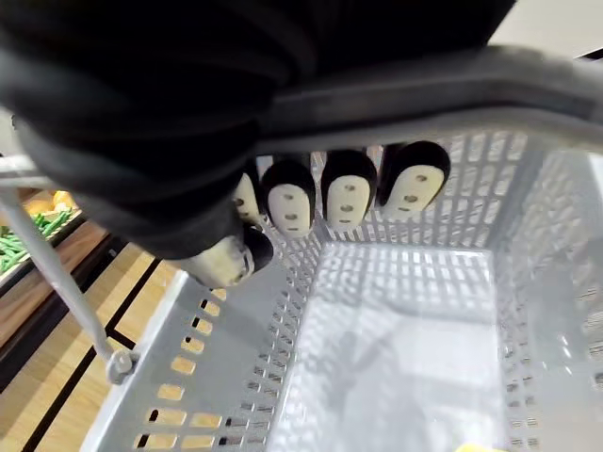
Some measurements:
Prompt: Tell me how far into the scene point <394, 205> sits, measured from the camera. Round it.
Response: 0.10 m

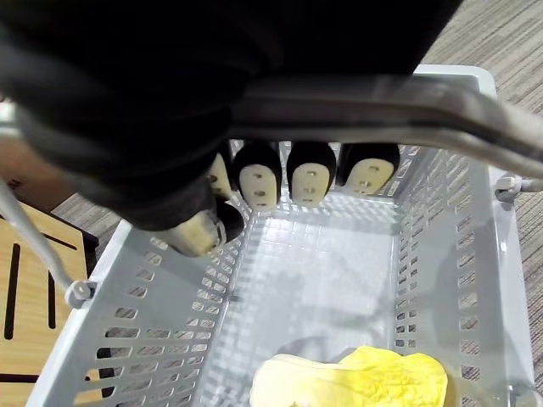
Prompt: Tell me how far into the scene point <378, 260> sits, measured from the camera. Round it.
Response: 0.33 m

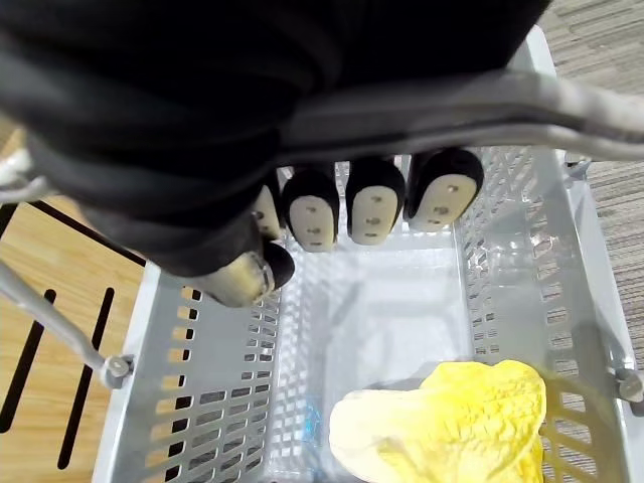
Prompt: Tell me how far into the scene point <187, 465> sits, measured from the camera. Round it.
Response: 0.20 m

